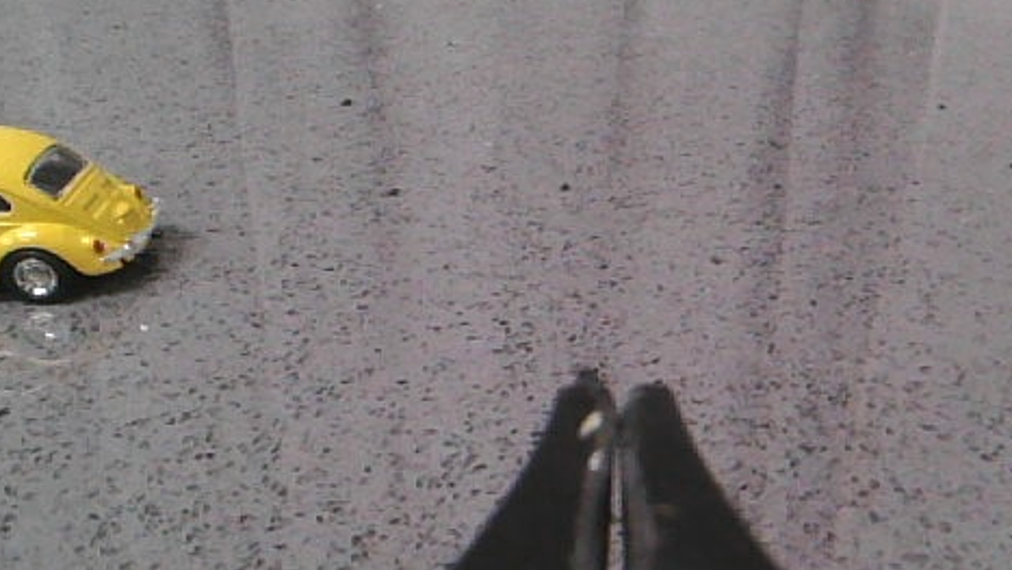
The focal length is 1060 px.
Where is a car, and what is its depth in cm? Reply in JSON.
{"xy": [20, 215], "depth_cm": 30.0}
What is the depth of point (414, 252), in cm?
33.7
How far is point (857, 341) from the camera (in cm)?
29.7
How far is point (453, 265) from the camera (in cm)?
33.1
